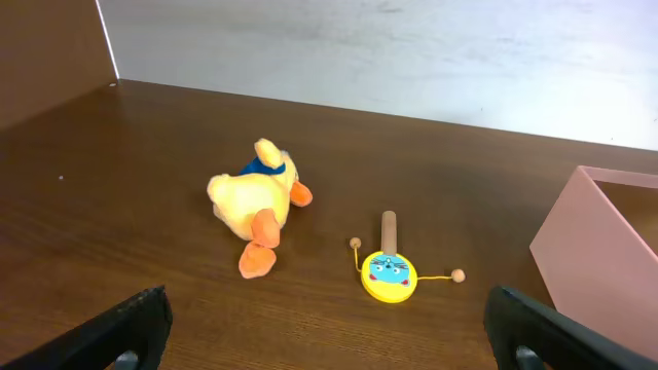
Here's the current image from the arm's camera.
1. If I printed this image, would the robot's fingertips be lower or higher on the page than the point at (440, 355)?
Higher.
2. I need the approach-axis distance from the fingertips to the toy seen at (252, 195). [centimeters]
19.9 cm.
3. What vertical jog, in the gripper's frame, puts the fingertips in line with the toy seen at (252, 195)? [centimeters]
Down 7.0 cm.
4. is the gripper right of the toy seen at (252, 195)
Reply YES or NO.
YES.
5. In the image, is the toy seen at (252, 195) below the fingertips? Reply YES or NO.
NO.
